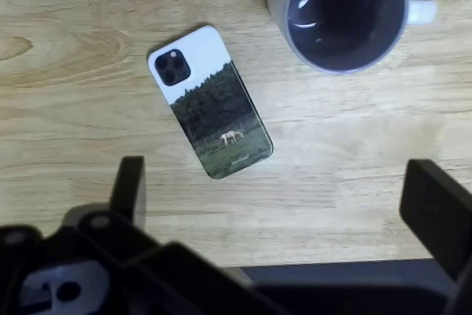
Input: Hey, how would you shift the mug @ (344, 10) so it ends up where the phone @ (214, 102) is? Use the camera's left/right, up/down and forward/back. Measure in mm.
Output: 113 millimeters left, 81 millimeters down, 42 millimeters forward
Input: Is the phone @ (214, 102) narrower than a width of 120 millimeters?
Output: Yes
